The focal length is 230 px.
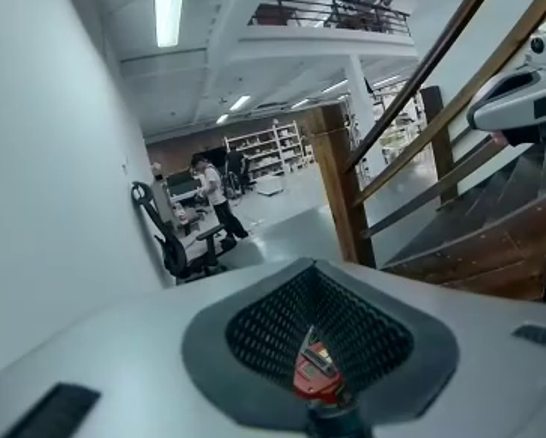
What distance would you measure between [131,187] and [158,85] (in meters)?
2.481

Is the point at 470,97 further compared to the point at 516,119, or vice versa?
the point at 470,97

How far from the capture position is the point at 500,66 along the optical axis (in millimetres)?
341

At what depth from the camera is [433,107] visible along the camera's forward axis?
1.605m

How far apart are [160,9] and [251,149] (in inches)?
175.50

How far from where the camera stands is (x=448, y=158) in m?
1.751

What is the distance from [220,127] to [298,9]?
352.8 cm

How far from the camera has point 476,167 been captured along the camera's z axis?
575mm

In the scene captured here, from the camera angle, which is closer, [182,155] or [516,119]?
[516,119]

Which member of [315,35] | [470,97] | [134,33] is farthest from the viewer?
[315,35]

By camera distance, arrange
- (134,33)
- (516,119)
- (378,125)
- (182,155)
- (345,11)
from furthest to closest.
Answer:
(182,155), (345,11), (134,33), (378,125), (516,119)

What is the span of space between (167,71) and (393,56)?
4393 mm

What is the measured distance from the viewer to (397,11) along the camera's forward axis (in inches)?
142.99

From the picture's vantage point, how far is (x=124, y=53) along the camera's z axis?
1.891 metres

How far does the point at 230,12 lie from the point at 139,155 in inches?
74.83

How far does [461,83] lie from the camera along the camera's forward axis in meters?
1.306

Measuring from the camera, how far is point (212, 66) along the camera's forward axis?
2.541 metres

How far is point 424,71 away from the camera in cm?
55.8

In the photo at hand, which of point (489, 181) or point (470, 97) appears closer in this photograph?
point (470, 97)

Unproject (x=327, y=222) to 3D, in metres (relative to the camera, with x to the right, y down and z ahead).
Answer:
(0.697, 0.055, 2.938)

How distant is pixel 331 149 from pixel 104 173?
128.9 centimetres

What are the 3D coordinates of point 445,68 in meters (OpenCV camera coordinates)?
(1.544, -1.268, 1.344)

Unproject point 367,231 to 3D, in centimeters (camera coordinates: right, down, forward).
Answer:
(54.2, 8.8, 126.6)
